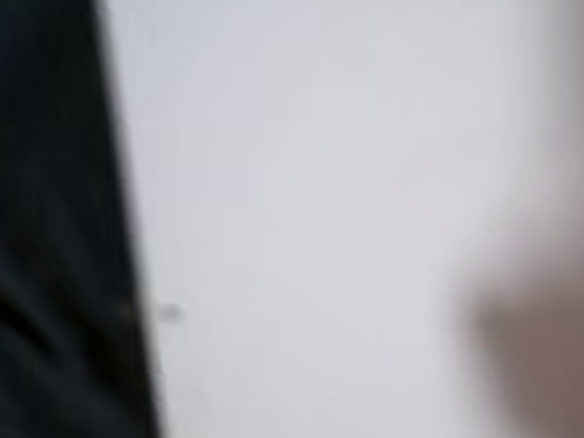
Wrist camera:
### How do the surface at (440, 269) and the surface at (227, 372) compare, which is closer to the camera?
The surface at (440, 269), it seems.

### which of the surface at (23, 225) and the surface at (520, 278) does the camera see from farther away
That's the surface at (23, 225).

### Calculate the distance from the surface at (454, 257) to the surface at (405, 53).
approx 2.1 inches

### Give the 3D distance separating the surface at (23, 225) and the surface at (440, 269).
Somewhere around 12.5 inches.

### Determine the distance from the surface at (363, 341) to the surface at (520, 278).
It comes to 2.6 inches.

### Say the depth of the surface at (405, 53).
It's 5.9 inches away.

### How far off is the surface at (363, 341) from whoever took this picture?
Close to 7.7 inches.

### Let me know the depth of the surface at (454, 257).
Roughly 6.2 inches from the viewpoint.

